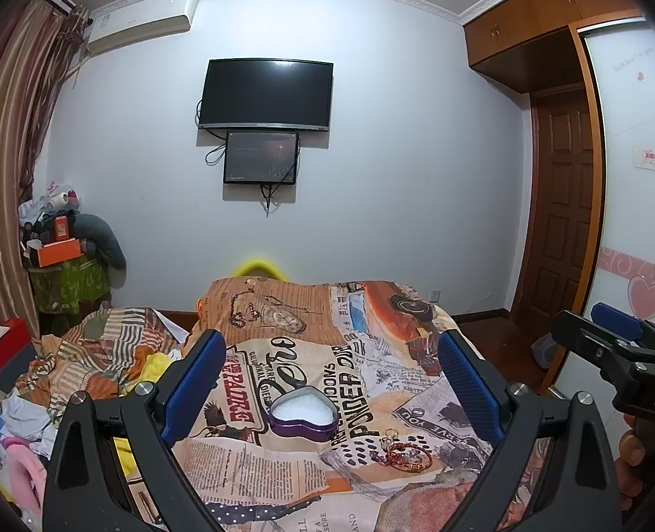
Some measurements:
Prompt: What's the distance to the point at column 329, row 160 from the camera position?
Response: Roughly 145.1cm from the viewpoint.

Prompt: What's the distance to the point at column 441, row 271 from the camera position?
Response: Roughly 180.3cm from the viewpoint.

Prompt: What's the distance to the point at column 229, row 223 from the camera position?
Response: Roughly 144.0cm from the viewpoint.

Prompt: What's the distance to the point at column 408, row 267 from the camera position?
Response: Roughly 173.8cm from the viewpoint.

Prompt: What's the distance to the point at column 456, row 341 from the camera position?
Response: Roughly 9.8cm from the viewpoint.

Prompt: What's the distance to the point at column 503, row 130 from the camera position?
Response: Roughly 160.3cm from the viewpoint.

